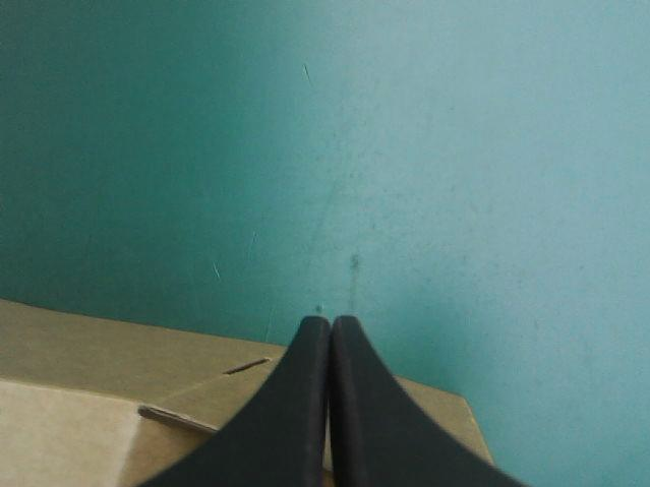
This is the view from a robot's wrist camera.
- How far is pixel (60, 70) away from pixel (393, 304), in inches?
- ~12.7 inches
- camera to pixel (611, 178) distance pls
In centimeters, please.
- ~31.1 centimeters
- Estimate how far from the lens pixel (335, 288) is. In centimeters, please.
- ~33.2 centimeters
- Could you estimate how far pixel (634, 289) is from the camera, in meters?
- ~0.297 meters
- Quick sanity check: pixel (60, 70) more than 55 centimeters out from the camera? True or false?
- false
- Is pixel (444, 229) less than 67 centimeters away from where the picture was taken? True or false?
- true
